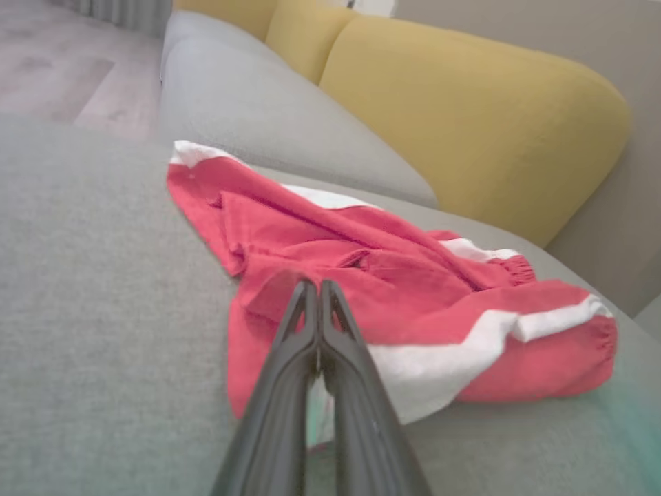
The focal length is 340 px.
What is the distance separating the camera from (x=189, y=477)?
110 mm

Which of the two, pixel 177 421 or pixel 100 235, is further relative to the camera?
pixel 100 235

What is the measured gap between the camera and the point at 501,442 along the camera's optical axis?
180mm

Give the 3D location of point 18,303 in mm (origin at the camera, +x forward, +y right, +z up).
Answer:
(131, -131, -23)

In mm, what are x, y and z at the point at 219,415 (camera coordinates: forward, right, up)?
(130, -45, -67)

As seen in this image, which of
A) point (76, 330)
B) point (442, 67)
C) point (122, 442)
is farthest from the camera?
point (442, 67)

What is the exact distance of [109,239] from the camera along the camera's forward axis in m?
0.179

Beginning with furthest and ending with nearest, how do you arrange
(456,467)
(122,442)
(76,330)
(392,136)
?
(392,136) > (456,467) > (76,330) > (122,442)

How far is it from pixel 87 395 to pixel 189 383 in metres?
0.036

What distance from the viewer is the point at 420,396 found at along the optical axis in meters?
0.141

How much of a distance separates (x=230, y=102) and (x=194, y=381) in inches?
23.66

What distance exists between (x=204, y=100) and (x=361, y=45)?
86.5cm

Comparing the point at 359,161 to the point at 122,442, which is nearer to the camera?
the point at 122,442

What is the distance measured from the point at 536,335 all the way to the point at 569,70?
0.642 m

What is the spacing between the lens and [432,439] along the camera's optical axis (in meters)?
0.163

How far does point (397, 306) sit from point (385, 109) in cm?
98.0

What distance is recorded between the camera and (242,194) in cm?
24.2

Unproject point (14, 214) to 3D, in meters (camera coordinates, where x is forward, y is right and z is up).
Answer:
(0.167, -0.168, 0.018)

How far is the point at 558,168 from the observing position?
27.22 inches

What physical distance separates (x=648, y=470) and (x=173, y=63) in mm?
1262

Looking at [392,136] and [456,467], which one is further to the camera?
[392,136]

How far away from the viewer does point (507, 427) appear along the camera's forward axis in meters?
0.190

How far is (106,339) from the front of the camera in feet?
0.441
